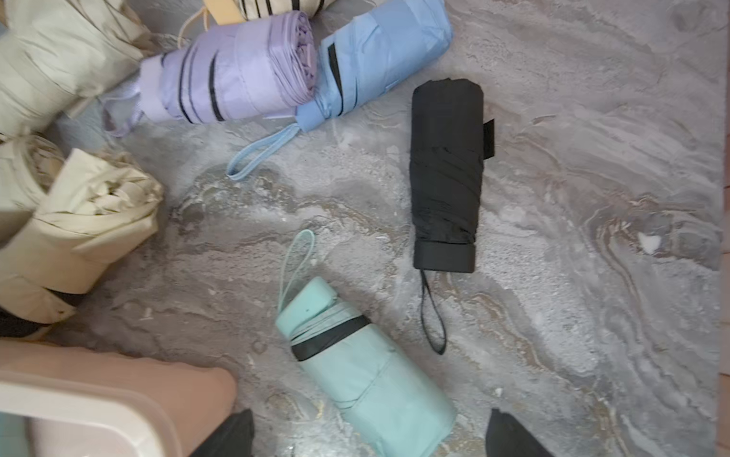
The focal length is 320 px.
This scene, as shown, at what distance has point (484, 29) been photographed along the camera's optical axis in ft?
1.074

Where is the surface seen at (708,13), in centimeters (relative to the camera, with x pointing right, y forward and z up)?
(34.9, 32.8, 20.2)

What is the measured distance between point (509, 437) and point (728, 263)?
1.222 feet

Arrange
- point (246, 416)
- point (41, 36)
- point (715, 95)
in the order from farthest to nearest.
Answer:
point (715, 95), point (41, 36), point (246, 416)

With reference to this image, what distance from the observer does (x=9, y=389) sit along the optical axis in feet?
0.514

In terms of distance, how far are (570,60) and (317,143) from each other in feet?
0.859

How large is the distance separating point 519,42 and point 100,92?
15.66 inches

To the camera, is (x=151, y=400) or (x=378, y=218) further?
(x=378, y=218)

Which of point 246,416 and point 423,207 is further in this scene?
point 423,207

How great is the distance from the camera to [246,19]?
0.982 ft

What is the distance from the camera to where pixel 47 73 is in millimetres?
278

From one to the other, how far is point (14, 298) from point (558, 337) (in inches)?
17.70

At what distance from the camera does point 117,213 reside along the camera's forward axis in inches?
10.06

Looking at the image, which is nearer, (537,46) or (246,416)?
(246,416)

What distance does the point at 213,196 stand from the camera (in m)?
0.309

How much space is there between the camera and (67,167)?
25.9cm

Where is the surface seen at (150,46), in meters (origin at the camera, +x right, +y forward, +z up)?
(-0.198, 0.311, 0.156)

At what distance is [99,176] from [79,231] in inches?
1.70

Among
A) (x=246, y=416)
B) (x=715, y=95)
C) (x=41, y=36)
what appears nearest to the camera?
(x=246, y=416)

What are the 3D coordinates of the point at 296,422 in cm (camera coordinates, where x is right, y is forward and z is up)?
(-6.1, 27.7, -16.1)

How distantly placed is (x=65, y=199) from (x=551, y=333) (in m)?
0.420

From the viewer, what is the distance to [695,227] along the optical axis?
29.5 centimetres

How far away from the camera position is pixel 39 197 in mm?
277
